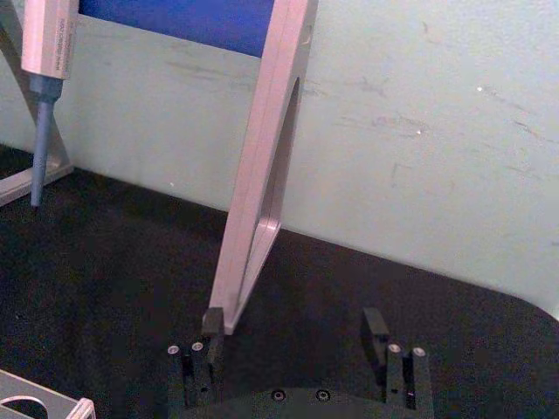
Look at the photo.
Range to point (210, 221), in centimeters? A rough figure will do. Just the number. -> 41
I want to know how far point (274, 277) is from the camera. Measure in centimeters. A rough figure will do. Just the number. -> 35
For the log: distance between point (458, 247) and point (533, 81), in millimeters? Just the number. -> 181
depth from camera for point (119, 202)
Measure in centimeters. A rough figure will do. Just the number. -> 41
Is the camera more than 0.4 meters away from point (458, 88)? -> no
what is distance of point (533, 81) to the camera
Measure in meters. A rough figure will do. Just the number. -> 0.30
